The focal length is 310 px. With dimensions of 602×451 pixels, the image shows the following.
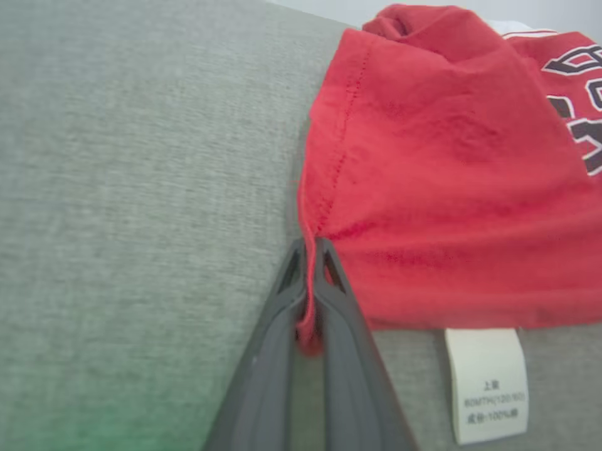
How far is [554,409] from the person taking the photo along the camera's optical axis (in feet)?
0.320

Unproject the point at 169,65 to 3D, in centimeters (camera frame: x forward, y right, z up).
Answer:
(14.8, -6.3, 7.8)

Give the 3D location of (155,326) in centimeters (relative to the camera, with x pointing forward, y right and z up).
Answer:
(8.1, -4.0, -2.8)

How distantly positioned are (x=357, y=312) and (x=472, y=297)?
6.1cm

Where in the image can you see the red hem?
[310,300]

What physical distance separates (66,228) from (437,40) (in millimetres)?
213

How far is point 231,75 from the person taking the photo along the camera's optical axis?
15.6cm

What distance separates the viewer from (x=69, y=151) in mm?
104

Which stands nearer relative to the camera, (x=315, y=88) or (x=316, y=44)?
(x=315, y=88)

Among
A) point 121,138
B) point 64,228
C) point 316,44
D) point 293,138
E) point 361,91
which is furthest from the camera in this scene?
point 316,44

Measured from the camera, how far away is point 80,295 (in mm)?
81

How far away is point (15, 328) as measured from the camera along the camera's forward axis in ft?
0.239

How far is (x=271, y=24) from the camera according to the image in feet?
0.721

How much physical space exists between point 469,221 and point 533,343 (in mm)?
54

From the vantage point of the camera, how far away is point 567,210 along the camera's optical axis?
14.0 cm

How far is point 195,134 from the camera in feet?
0.404

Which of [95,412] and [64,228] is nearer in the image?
[95,412]

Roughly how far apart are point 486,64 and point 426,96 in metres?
0.044
